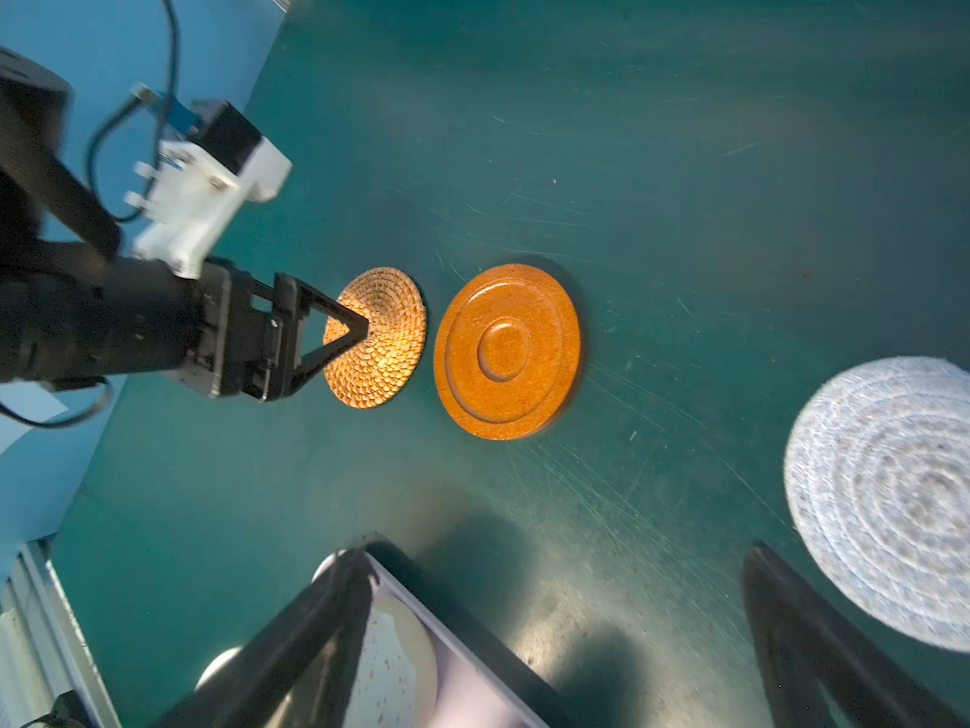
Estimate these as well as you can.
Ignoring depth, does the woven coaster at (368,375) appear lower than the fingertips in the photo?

no

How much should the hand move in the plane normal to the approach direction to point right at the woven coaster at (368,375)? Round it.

13 cm to the left and 8 cm down

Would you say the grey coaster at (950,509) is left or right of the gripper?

right

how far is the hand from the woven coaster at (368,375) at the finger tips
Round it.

about 26 cm

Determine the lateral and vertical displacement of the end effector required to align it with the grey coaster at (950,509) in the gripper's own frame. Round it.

17 cm to the right and 5 cm down

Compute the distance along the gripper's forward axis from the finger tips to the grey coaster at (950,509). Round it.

about 6 cm

